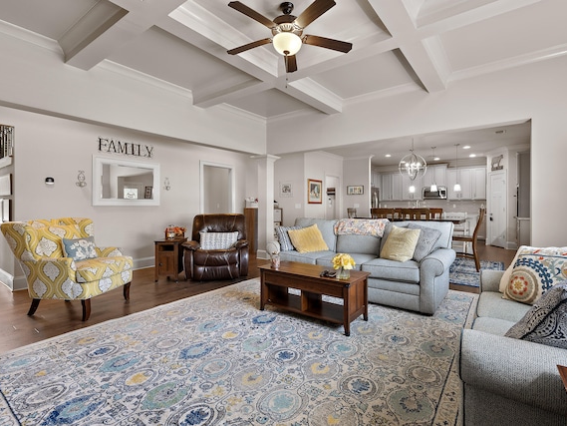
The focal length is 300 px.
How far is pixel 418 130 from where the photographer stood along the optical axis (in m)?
4.26

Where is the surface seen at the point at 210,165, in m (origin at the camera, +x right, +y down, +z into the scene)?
(-1.61, -1.06, 6.68)

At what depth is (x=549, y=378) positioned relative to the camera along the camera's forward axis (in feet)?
3.01

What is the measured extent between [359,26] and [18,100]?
3577mm

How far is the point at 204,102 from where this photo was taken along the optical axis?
4.65m

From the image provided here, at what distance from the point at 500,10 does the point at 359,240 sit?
2.78m

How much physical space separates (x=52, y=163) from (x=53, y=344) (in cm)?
315

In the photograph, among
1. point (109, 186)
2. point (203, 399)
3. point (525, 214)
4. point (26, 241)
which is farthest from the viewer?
point (525, 214)

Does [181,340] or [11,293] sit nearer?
[181,340]

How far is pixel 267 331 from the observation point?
2636mm

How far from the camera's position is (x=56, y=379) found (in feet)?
6.50

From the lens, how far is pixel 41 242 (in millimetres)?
3176

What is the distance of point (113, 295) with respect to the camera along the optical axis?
3761mm

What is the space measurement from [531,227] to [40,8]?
18.6 ft

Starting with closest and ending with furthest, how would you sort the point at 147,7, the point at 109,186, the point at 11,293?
the point at 147,7, the point at 11,293, the point at 109,186

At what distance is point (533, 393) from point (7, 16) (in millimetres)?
4605

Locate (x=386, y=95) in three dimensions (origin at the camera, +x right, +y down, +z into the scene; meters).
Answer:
(1.58, -1.81, 4.52)

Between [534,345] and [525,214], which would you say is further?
[525,214]

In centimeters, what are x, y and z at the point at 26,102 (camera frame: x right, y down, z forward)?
(-270, -116, 323)

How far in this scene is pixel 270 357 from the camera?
2.20 meters

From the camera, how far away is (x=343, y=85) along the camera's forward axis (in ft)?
14.3

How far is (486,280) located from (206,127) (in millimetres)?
4461
